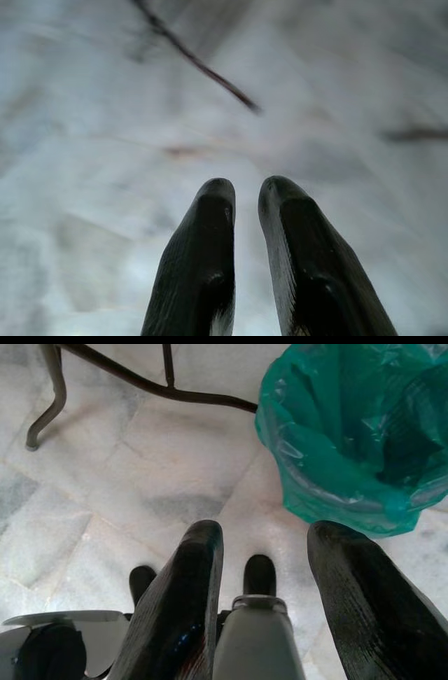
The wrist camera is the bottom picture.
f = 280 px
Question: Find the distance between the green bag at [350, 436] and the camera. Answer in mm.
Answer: 540

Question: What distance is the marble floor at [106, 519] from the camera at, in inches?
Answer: 27.0

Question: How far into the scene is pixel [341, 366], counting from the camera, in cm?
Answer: 39.9

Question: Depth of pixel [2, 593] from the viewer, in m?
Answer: 0.707

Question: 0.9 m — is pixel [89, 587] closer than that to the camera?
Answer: Yes

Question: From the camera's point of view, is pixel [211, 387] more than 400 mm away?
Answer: Yes

